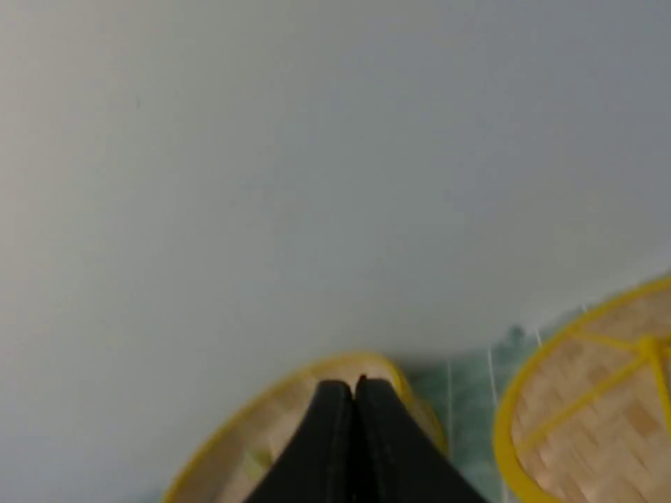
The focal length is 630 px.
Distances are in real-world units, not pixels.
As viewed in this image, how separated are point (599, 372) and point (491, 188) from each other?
0.584ft

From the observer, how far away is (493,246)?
0.575 metres

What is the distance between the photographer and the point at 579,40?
0.492 m

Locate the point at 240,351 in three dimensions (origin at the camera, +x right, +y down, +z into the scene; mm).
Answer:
(-101, 105, 667)

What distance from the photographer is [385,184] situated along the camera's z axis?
56.3 cm

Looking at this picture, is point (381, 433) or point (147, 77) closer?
point (381, 433)

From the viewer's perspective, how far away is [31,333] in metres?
0.691

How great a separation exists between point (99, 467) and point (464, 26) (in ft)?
2.118

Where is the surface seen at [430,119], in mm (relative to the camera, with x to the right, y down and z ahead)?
(79, -110, 533)

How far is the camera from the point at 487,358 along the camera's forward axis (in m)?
0.618

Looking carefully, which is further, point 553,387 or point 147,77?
point 147,77

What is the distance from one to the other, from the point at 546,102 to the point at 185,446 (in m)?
0.539

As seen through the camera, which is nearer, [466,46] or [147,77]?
[466,46]

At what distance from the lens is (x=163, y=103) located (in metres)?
0.551

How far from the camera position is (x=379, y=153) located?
0.552 metres

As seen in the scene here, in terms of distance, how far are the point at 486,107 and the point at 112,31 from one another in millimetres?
313

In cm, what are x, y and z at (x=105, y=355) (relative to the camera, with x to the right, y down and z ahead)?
(-25.2, 11.5, 69.3)

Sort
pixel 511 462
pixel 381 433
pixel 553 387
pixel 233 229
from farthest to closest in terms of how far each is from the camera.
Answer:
1. pixel 233 229
2. pixel 553 387
3. pixel 511 462
4. pixel 381 433

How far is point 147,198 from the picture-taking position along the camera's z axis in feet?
1.963

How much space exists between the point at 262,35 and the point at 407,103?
130 mm

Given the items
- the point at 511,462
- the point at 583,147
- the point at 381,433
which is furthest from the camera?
the point at 583,147

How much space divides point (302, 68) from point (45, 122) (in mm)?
239

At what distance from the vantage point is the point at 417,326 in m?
0.625
